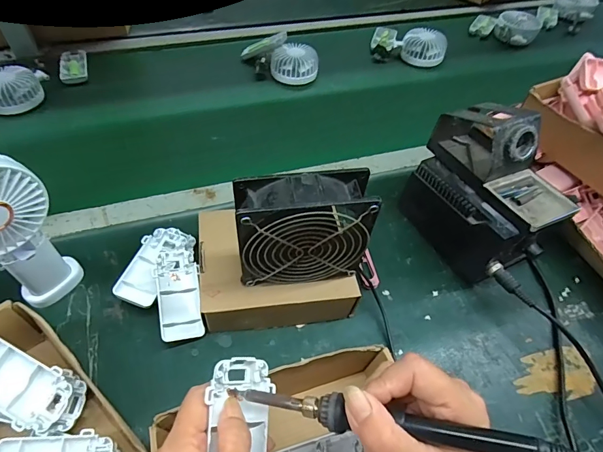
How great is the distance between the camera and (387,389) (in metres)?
0.230

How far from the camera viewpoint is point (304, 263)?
360mm

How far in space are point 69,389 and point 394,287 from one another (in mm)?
352

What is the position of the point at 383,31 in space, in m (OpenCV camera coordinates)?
(0.181, -0.436, 0.854)

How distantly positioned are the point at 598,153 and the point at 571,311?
0.208 m

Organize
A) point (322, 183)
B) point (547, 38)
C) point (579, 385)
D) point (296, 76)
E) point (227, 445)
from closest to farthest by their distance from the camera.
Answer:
point (227, 445)
point (322, 183)
point (579, 385)
point (296, 76)
point (547, 38)

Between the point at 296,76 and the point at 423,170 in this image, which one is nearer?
the point at 423,170

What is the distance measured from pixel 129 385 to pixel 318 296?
8.09 inches

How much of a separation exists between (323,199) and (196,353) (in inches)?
8.43

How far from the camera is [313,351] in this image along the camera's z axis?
0.400 m

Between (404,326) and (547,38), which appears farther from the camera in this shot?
(547,38)

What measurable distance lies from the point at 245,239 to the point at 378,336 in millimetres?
200

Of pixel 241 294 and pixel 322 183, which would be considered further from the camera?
pixel 241 294

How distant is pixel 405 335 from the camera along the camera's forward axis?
1.381 ft

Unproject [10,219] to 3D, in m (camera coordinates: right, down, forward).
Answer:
(-0.244, -0.005, 0.297)

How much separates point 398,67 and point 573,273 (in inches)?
19.96

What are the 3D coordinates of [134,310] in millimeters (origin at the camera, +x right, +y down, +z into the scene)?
(-185, 93, 401)

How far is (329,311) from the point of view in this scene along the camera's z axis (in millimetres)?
413

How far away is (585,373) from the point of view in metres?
0.418

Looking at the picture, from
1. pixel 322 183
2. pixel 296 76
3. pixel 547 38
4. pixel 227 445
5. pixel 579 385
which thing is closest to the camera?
pixel 227 445

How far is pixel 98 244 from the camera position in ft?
1.459

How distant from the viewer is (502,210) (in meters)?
0.419

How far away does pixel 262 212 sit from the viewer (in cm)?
29.6
